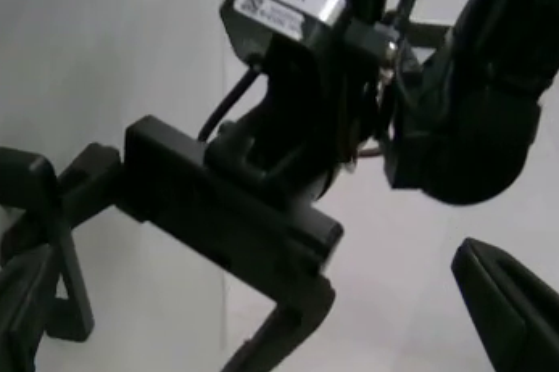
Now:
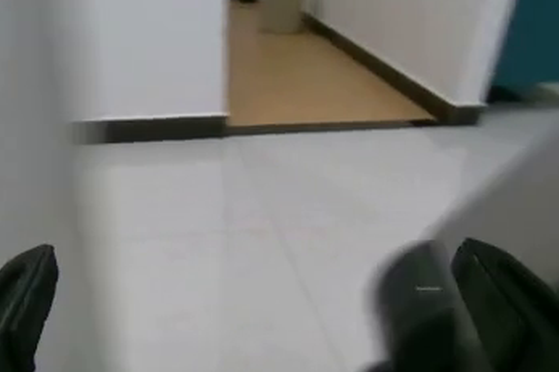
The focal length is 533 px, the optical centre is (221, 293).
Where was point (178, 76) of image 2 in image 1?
out of view
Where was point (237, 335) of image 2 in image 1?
[526, 248]
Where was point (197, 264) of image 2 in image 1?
hidden
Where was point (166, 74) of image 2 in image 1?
out of view
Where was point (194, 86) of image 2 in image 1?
out of view
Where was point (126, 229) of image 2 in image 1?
hidden
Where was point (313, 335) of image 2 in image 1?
out of view
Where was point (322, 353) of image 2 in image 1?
out of view
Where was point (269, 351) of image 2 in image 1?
out of view
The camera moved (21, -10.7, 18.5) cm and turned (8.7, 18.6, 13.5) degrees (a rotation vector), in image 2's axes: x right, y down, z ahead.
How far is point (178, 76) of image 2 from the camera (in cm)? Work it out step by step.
In image 1: out of view, so can't triangulate
Depth ≈ 171.2 cm
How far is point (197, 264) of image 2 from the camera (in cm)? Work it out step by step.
In image 1: hidden, so can't triangulate
Depth ≈ 129.4 cm
